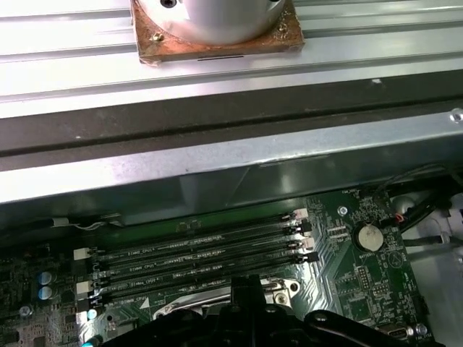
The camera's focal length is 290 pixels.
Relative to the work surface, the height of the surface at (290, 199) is 26 mm.
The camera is 229 mm above the work surface.
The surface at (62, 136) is 168 mm above the work surface.
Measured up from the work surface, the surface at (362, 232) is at 22 mm.
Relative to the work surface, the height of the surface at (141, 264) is 18 mm.
